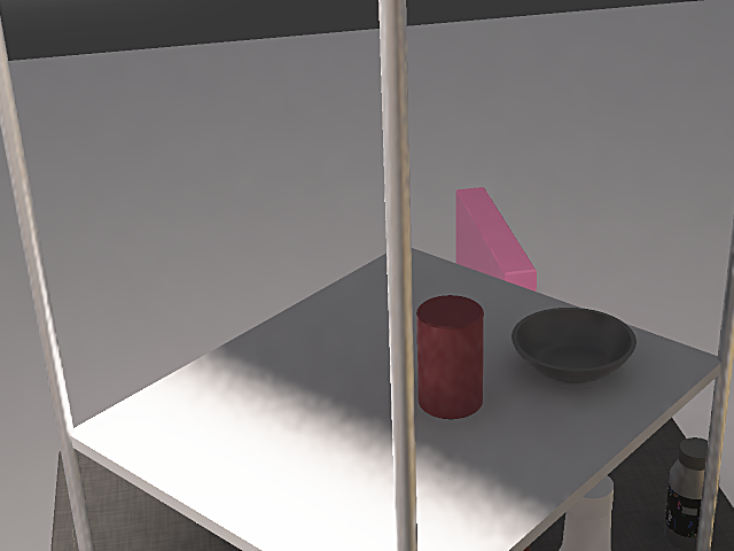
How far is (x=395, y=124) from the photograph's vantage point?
1.493 ft

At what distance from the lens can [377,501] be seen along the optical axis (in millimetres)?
670

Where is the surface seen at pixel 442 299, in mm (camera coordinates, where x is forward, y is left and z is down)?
(733, -44, 14)

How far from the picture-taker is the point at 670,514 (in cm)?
110.3

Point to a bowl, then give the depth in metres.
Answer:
(574,343), 0.796 metres

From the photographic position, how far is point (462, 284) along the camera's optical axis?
880 millimetres

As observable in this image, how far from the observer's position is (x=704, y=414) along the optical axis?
2.71 meters

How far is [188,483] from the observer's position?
68.9 centimetres

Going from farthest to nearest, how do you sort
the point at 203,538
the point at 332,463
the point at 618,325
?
the point at 203,538
the point at 618,325
the point at 332,463

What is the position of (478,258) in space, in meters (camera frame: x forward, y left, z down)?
(2.838, -0.254, -0.038)

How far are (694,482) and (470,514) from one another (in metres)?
0.48

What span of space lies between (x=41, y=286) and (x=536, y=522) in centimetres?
29.6

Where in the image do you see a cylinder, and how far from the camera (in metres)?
(450, 356), 0.713 metres

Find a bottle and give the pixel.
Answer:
(686, 495)

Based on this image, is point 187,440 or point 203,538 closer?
point 187,440

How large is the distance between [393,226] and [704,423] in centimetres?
234.8

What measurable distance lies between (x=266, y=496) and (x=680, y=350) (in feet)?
0.94

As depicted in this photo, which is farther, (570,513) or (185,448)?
(570,513)

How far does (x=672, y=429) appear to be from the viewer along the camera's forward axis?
1266 mm

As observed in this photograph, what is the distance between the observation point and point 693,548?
1103mm
